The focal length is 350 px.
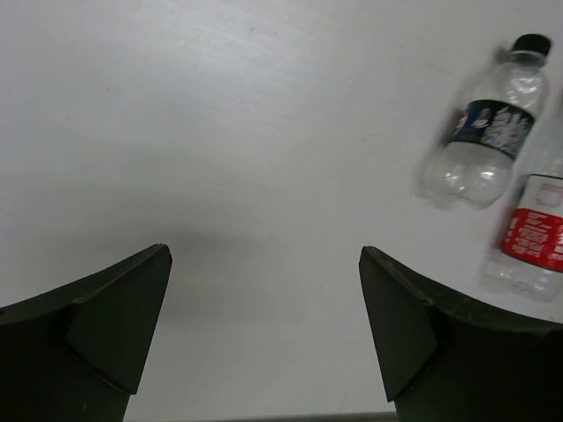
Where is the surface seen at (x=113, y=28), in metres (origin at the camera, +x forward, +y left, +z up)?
(0.236, 0.111, 0.128)

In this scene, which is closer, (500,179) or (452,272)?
(500,179)

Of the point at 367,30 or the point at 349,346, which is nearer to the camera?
the point at 367,30

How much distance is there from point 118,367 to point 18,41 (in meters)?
0.233

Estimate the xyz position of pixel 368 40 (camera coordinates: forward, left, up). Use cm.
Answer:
(28.6, -7.8, 14.5)

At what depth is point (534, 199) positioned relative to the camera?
0.352 metres

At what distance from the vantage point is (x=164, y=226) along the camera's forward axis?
0.929 ft

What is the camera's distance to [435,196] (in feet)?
1.142

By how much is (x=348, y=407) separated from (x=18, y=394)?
40.4 centimetres

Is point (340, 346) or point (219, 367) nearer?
point (219, 367)

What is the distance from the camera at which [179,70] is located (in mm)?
254

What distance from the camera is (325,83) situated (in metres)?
0.286

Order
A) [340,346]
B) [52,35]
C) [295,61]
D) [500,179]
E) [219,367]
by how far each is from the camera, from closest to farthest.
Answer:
[52,35] < [295,61] < [500,179] < [219,367] < [340,346]

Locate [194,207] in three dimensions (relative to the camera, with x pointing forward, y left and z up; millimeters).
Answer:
(286, 66, 5)

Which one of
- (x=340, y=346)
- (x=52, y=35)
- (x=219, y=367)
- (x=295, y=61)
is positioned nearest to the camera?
(x=52, y=35)

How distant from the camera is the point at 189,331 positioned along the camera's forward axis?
0.316 m

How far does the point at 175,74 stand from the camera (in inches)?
10.01

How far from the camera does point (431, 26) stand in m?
0.297

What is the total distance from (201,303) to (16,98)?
21.0 centimetres

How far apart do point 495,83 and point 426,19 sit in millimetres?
83

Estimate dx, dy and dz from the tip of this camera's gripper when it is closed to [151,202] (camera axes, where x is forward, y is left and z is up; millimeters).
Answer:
(126, 93, 26)

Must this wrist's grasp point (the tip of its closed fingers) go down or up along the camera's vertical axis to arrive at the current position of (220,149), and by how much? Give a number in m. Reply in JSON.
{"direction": "up", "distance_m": 0.069}

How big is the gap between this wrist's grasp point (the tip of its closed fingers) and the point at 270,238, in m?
0.163

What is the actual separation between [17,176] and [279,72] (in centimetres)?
20.9

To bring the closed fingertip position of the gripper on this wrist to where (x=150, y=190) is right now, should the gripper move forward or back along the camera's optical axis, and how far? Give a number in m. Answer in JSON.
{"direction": "forward", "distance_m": 0.123}

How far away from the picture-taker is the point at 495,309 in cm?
7.9

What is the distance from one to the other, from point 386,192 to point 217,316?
0.198 meters
